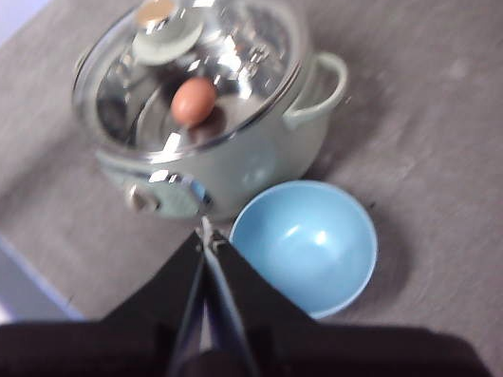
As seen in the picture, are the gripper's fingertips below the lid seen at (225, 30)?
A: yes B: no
A
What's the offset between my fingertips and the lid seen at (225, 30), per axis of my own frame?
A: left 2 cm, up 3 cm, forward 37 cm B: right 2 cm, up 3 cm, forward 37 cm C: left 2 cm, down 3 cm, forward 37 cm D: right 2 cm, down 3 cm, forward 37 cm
B
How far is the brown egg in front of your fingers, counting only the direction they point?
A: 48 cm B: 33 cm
B
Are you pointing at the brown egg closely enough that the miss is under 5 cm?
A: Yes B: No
A
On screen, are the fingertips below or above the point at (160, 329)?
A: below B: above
B
